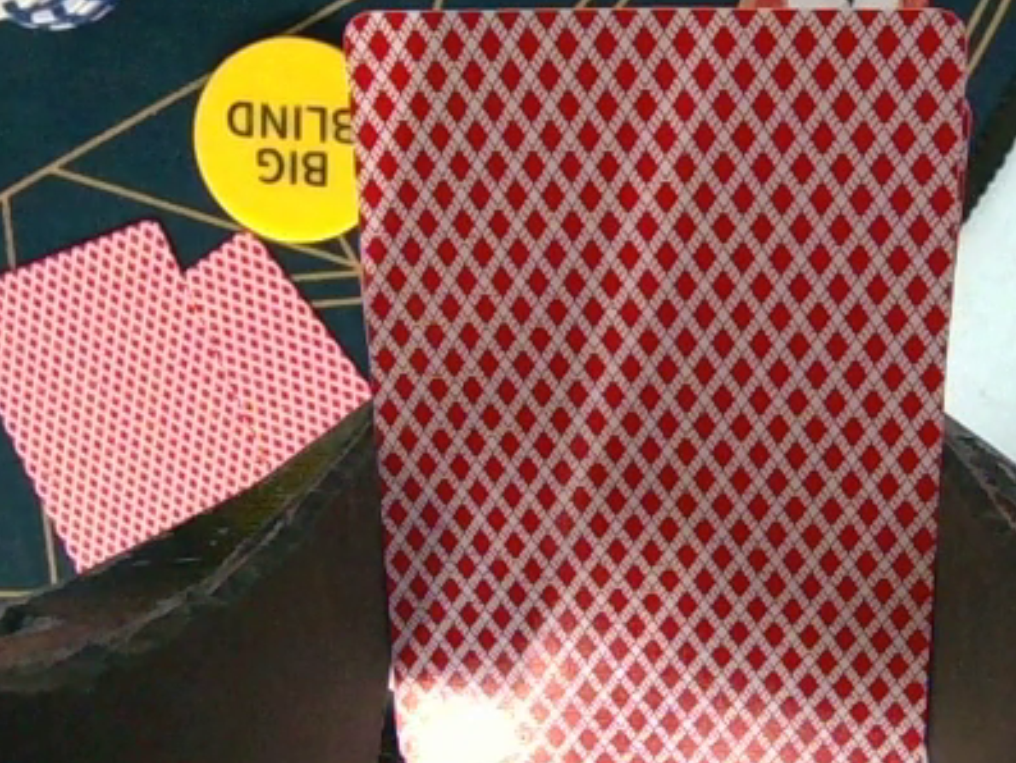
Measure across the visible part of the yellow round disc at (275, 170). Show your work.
Actual size ≈ 4.9 cm
Opposite edges: (265, 42), (281, 241)
Size in the image = √((281 − 265)² + (241 − 42)²) = 200 px
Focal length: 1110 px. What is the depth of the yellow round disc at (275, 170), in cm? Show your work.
Depth = focal length × actual size / size in the image = 1110 × 4.9 / 200 = 27.2 cm
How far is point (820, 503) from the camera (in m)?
0.12
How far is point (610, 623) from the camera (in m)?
0.12
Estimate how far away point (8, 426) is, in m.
0.29
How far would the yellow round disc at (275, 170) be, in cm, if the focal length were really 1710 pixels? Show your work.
Depth = focal length × actual size / size in the image = 1710 × 4.9 / 200 = 41.9 cm
